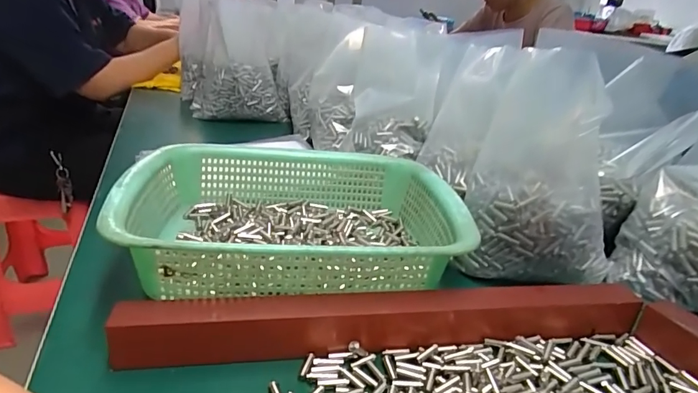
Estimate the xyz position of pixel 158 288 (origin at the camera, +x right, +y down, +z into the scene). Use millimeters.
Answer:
(-141, 68, 327)

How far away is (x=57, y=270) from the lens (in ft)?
5.279

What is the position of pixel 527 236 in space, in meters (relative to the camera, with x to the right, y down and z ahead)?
(0.157, 0.035, 0.388)

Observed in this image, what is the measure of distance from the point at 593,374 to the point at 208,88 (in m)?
0.771

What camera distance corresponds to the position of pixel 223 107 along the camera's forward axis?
841mm

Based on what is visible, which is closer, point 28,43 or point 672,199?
point 672,199

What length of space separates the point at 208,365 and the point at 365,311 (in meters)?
0.116

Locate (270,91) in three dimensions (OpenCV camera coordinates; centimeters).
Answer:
(-15.3, -20.5, 86.3)

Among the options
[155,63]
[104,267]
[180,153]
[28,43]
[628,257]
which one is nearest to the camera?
[104,267]

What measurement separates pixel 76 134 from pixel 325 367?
1.034 m

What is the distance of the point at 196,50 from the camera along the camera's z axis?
947 mm

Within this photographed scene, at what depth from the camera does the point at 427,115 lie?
0.554 m

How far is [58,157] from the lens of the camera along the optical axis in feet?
3.577

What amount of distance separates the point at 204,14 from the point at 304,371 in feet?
2.536

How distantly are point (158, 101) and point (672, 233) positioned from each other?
0.991 meters

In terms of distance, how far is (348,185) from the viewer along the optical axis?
1.704 ft

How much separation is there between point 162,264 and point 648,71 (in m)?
0.508

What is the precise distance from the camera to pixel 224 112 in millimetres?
846

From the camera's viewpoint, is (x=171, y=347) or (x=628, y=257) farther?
(x=628, y=257)

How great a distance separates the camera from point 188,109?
0.951 m

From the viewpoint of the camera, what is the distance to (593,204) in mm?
400

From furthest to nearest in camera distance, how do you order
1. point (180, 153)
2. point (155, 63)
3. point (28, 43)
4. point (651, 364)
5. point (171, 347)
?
point (155, 63), point (28, 43), point (180, 153), point (651, 364), point (171, 347)

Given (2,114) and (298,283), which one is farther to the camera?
(2,114)
